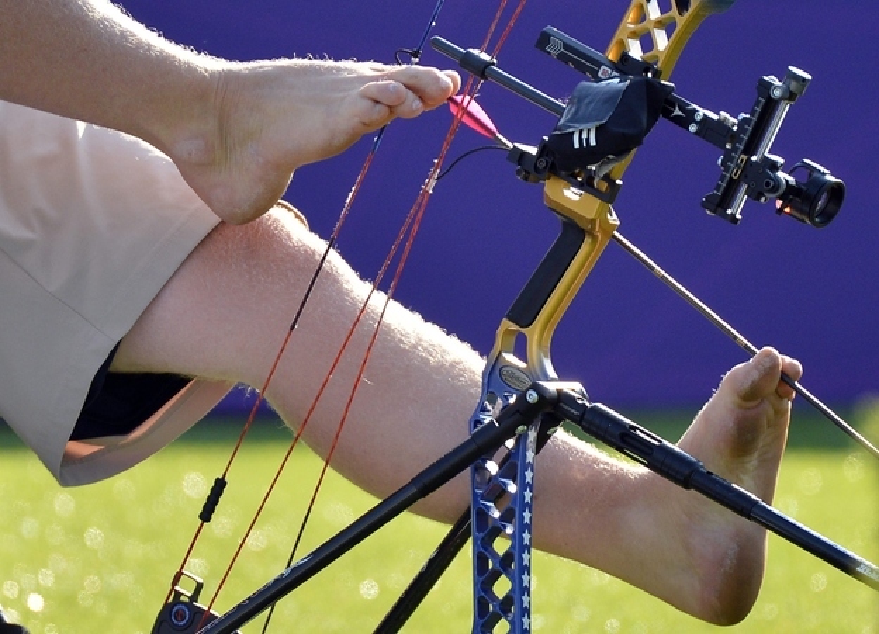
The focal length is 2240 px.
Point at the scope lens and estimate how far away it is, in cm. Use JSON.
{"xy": [815, 200], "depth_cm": 182.8}
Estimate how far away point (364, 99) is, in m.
1.917
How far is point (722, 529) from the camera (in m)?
2.196
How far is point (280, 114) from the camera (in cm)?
199.2
